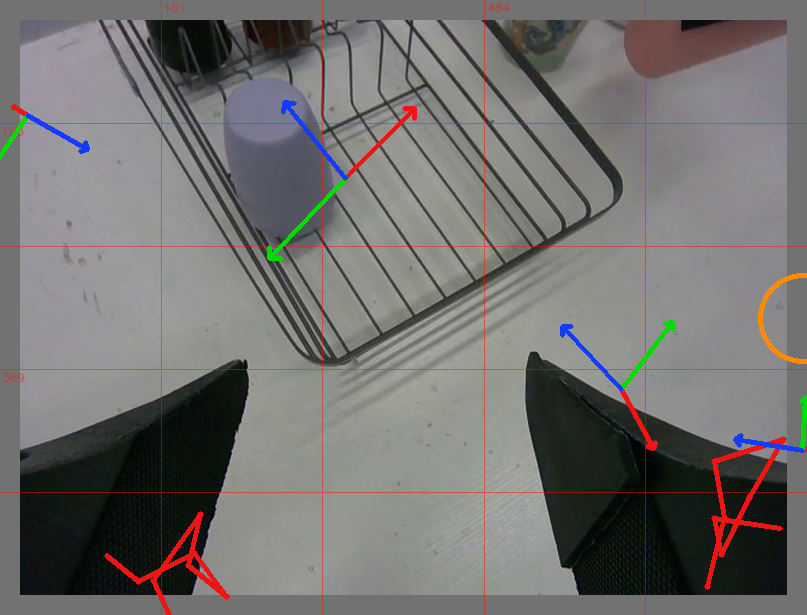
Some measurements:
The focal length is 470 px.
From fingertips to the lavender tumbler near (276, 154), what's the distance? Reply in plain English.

Distance from the fingertips to the lavender tumbler near (276, 154): 0.206 metres.

